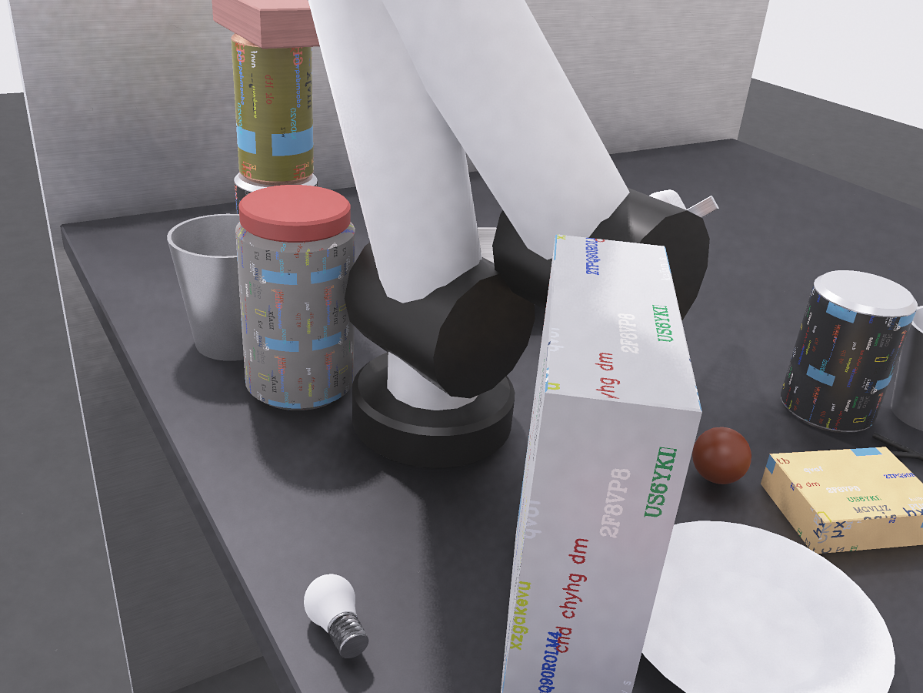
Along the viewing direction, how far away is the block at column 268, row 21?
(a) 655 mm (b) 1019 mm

a

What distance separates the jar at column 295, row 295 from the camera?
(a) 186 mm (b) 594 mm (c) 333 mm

b

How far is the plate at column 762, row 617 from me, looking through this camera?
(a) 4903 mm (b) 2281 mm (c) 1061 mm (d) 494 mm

d

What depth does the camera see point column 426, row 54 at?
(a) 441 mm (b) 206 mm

a

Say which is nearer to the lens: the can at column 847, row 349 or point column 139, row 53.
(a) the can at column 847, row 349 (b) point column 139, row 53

a

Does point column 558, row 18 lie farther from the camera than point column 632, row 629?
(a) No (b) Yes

b

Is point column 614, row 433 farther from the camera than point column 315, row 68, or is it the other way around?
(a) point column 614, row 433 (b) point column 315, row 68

b

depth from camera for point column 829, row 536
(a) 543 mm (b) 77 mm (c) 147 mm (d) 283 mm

a

